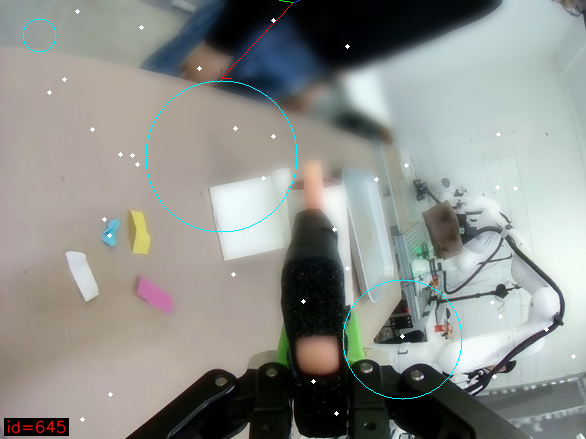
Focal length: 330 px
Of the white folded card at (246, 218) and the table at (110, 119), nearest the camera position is the table.
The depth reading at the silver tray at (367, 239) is 36.9 inches.
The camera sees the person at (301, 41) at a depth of 25.4 inches.
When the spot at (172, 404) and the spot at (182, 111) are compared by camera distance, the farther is the spot at (182, 111).
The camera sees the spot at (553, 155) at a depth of 107.1 inches.
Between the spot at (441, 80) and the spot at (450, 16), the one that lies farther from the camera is the spot at (441, 80).
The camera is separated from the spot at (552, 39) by 88.4 inches.
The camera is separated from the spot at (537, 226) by 113.9 inches.
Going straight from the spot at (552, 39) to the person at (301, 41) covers 134.5 inches.
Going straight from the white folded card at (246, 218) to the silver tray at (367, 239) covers 22.4 inches.
